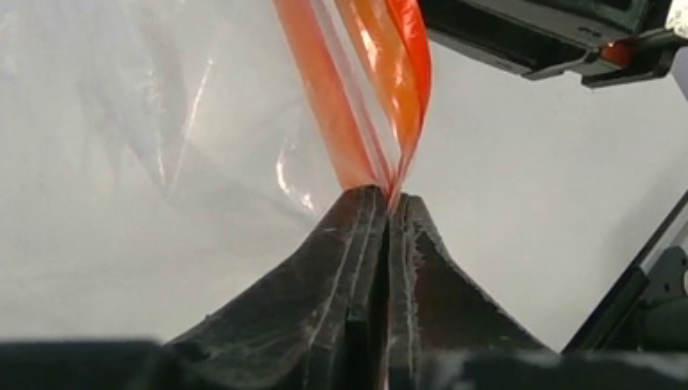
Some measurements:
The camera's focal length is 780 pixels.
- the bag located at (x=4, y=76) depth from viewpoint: 374 millimetres
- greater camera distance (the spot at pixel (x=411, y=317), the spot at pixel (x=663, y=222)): the spot at pixel (x=663, y=222)
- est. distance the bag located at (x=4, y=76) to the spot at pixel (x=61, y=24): 38 millimetres
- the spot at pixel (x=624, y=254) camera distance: 600 millimetres
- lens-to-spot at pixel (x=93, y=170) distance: 389 millimetres
